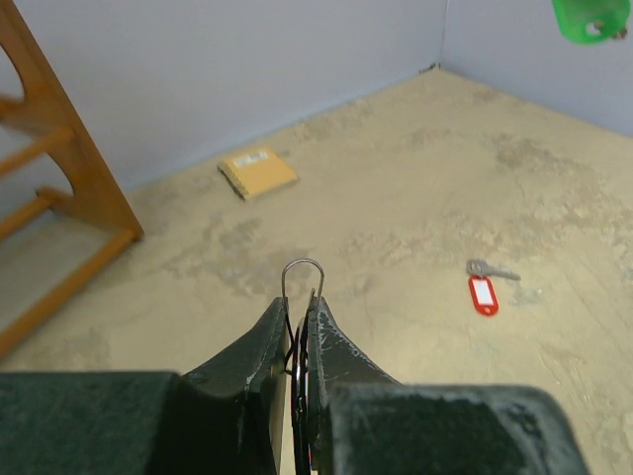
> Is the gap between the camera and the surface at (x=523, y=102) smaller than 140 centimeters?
Yes.
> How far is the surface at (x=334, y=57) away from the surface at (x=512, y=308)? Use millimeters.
The 3D distance between the surface at (x=334, y=57) and the surface at (x=512, y=308) comes to 520 millimeters.
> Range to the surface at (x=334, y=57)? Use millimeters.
The surface at (x=334, y=57) is at a depth of 674 millimeters.
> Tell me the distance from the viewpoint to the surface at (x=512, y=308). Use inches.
The camera sees the surface at (x=512, y=308) at a depth of 14.4 inches.
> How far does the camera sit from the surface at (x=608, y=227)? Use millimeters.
The camera sees the surface at (x=608, y=227) at a depth of 429 millimeters.
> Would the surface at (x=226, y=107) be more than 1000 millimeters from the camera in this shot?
No.
